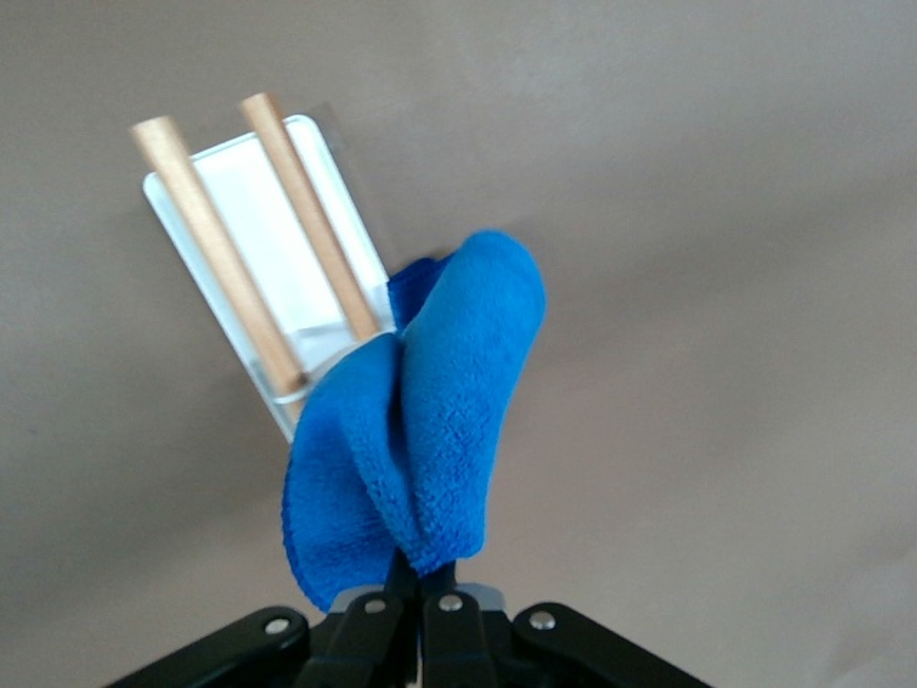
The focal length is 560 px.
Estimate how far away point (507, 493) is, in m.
0.440
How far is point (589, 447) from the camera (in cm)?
45.4
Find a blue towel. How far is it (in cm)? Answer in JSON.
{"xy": [393, 452], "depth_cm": 14.5}
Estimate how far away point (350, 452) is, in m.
0.149
